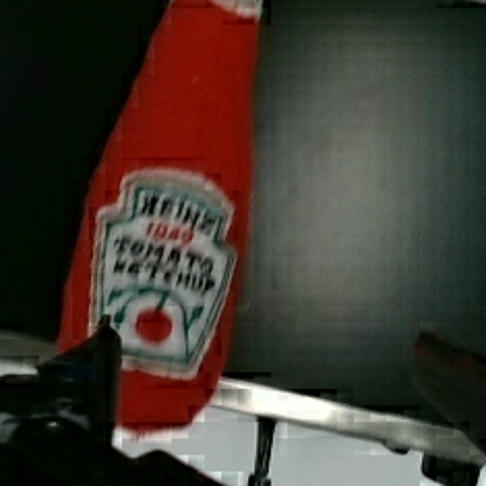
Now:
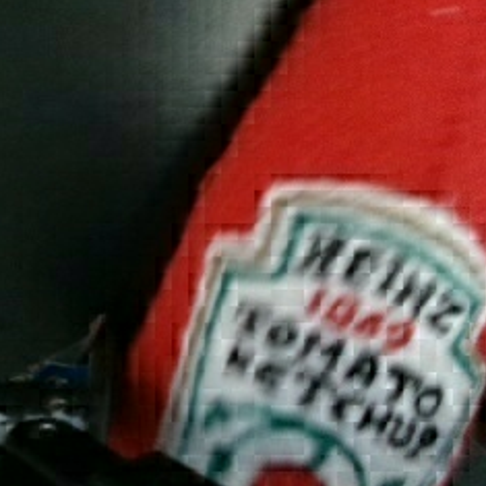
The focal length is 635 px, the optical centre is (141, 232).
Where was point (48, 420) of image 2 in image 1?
on the gripper
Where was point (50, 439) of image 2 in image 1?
on the gripper
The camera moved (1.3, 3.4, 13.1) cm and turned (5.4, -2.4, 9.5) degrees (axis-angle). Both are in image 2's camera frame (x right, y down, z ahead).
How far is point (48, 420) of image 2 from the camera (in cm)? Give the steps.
In image 1: it moves with the camera, so can't triangulate
Estimated depth ≈ 10.3 cm
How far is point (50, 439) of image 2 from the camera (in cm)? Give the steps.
In image 1: it moves with the camera, so can't triangulate
Estimated depth ≈ 9.7 cm
